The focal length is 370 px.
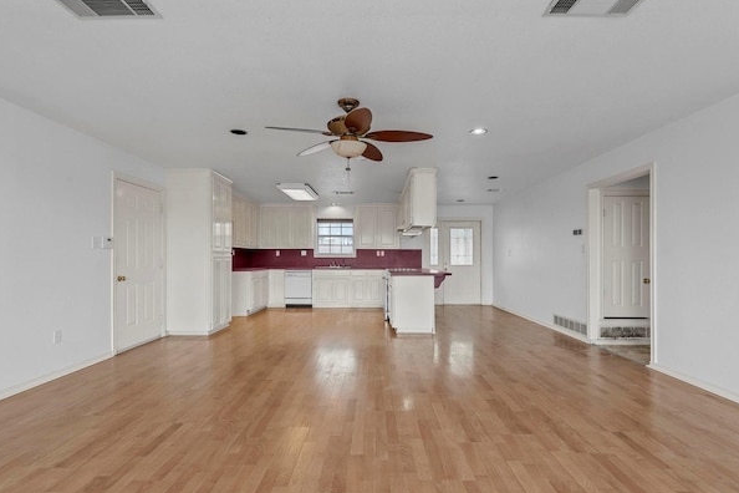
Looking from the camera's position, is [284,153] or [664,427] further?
[284,153]

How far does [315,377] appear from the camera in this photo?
143 inches

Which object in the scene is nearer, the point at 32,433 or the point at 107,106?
the point at 32,433

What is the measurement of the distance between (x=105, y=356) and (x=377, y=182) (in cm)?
457

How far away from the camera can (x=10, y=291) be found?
3.25 m

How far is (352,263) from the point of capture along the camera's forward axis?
9309 millimetres

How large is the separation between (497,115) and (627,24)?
4.58ft

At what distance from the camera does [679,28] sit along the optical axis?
220cm

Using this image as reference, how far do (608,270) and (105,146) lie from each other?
6.60 metres

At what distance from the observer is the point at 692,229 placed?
11.6ft

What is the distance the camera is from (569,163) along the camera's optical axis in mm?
5342

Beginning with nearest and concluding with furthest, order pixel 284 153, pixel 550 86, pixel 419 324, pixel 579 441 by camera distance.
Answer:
pixel 579 441 < pixel 550 86 < pixel 284 153 < pixel 419 324

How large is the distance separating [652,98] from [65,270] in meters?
5.72

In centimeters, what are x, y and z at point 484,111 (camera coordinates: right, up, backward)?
(106, 123, -345)

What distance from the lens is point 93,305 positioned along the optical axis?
421cm

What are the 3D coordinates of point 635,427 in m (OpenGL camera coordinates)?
(1.83, -1.25, -2.55)

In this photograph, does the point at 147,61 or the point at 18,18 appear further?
the point at 147,61

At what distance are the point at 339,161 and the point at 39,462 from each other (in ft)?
13.6

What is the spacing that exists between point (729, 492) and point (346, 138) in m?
3.19

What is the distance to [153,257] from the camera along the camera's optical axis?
17.5 feet

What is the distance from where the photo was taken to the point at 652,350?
13.1ft

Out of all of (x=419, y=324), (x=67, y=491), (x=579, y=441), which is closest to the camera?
(x=67, y=491)

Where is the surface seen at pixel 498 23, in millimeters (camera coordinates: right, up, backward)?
(736, 1272, -2156)
